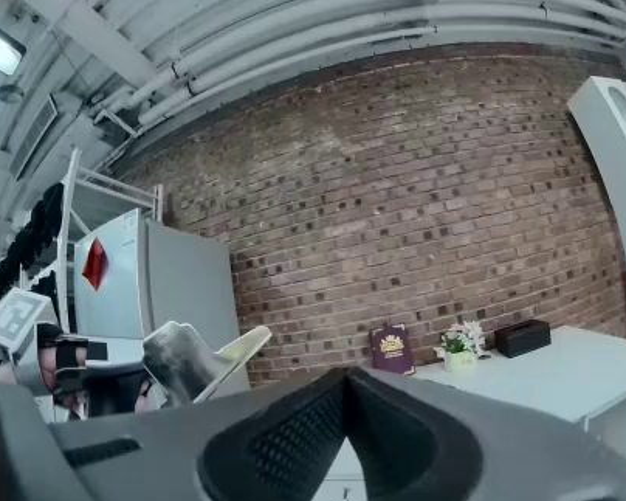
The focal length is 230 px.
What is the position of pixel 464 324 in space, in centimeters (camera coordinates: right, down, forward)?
(57.8, 29.1, 76.9)

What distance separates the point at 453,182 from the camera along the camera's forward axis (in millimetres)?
993

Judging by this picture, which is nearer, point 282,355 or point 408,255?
point 408,255

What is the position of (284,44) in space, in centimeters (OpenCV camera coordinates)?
(-20.1, -118.9, 111.4)

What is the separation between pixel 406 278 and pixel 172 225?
4.814ft

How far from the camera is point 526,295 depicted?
0.820 metres

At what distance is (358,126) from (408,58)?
626mm

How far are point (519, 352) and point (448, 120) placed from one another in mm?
1178

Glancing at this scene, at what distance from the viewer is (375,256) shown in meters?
1.063

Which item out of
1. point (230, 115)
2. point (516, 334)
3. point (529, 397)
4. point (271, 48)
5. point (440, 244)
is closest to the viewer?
point (529, 397)

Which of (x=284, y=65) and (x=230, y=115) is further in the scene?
(x=230, y=115)

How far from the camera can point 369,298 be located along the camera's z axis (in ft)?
3.435

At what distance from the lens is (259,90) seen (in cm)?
143.1

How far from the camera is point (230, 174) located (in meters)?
1.381

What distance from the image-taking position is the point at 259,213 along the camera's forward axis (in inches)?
50.35

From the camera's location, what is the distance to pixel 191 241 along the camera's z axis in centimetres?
97.1

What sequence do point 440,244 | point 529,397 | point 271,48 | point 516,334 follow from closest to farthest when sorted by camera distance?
point 529,397
point 516,334
point 440,244
point 271,48

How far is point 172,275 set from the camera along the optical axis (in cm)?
84.4

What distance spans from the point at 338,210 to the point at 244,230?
0.536 meters

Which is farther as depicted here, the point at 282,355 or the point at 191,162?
the point at 191,162

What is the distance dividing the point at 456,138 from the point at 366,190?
0.558m

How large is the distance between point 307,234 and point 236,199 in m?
0.500

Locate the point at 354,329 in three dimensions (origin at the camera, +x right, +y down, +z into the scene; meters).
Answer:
(0.187, 0.371, 1.049)
